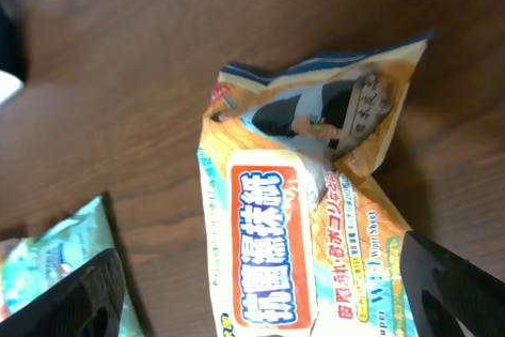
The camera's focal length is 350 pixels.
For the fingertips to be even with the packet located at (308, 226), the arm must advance 5.7 centimeters.
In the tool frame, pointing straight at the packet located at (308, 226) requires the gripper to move down.
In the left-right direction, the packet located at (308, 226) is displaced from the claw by 2.6 centimeters to the right.
